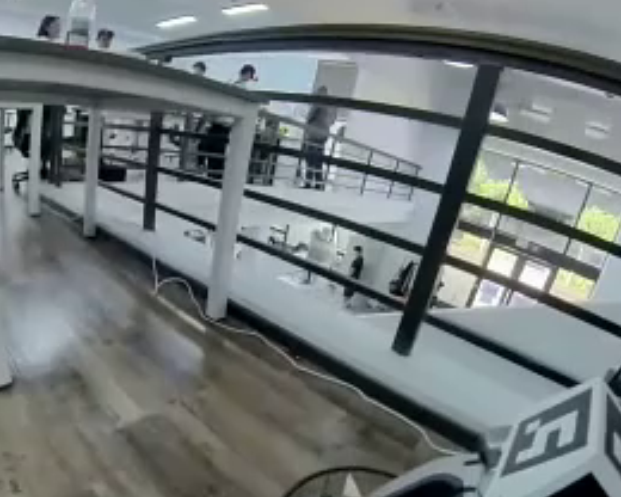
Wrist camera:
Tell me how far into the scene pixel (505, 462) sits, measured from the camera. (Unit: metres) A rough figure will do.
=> 0.15 metres.
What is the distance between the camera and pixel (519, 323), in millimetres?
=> 887 millimetres.
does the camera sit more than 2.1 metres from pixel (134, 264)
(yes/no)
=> No.
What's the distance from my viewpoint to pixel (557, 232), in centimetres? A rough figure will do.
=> 79 centimetres.
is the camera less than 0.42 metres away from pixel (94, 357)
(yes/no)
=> No.
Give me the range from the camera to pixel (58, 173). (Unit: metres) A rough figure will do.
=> 2.64 metres.
